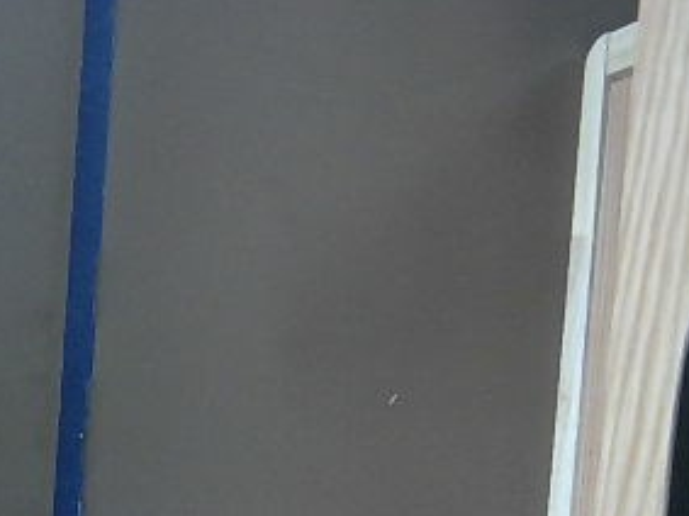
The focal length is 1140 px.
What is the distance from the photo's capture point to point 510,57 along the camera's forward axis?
1.290ft

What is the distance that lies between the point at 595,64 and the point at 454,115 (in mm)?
51

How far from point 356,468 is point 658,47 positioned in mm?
176

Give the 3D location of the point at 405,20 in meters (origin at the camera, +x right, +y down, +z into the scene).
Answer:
(0.020, -0.078, 0.384)

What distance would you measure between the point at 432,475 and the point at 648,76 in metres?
0.169

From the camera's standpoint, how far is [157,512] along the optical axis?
364 mm

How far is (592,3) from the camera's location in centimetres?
40.0

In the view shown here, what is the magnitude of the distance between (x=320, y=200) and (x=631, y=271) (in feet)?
0.431

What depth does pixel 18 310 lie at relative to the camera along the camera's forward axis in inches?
13.92

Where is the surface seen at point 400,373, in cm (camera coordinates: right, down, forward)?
(1.9, 3.9, 38.4)

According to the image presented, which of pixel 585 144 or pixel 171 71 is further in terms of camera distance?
pixel 585 144

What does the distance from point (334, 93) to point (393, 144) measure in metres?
0.026

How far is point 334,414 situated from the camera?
37.8 centimetres

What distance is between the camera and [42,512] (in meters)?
0.355

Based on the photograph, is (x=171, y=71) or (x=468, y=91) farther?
(x=468, y=91)

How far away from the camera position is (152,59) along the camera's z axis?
364 mm

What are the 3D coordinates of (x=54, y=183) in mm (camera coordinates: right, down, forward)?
(-91, -23, 356)

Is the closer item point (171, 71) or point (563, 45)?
point (171, 71)

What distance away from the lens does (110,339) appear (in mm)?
361

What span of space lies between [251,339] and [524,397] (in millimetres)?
98

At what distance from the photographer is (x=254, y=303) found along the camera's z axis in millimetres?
372
